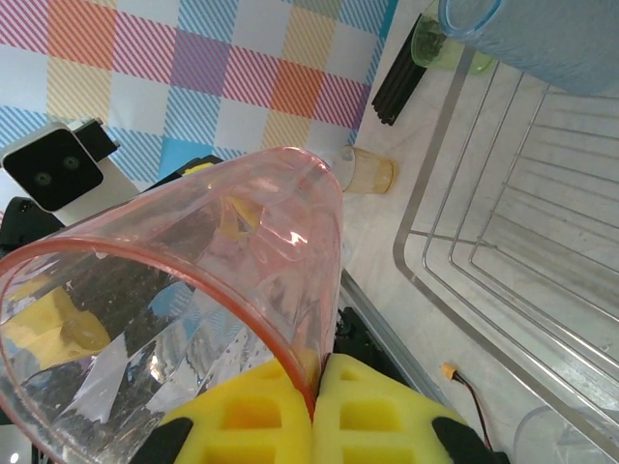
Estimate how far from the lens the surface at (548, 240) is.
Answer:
About 35.1 centimeters from the camera.
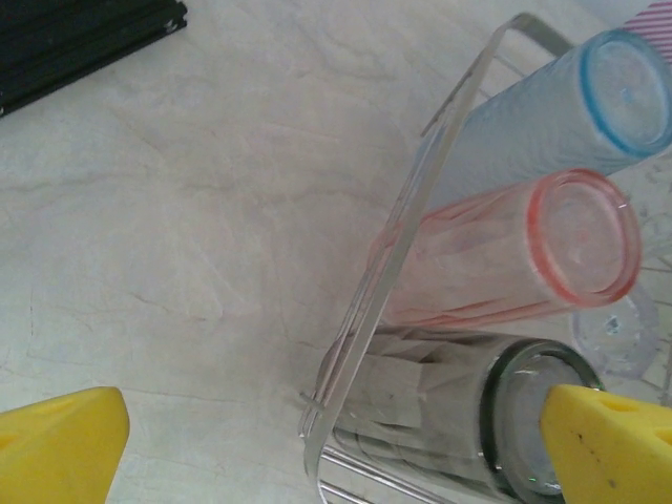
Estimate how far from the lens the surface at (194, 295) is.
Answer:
About 26.8 centimeters from the camera.
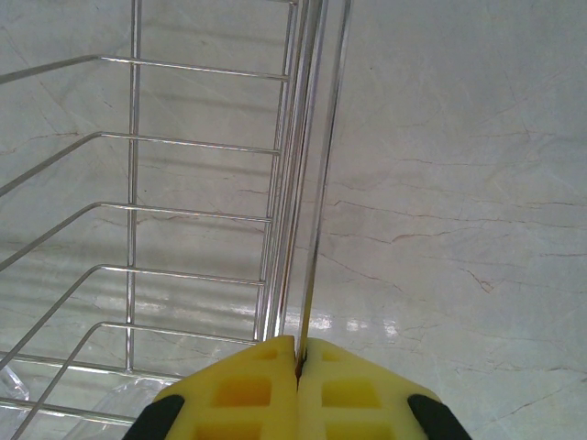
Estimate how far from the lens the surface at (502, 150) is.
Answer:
About 17.1 centimeters from the camera.
